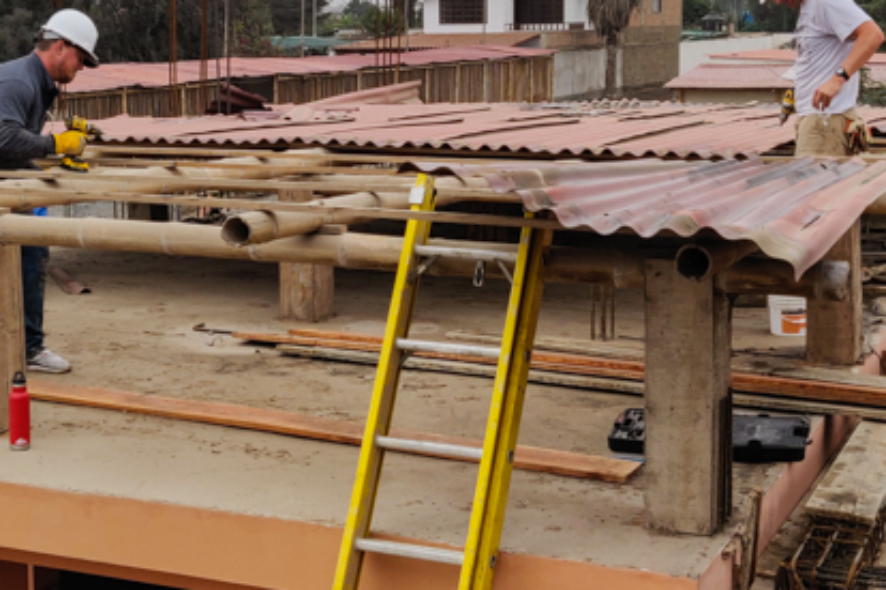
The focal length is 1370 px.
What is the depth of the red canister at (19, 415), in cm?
547.3
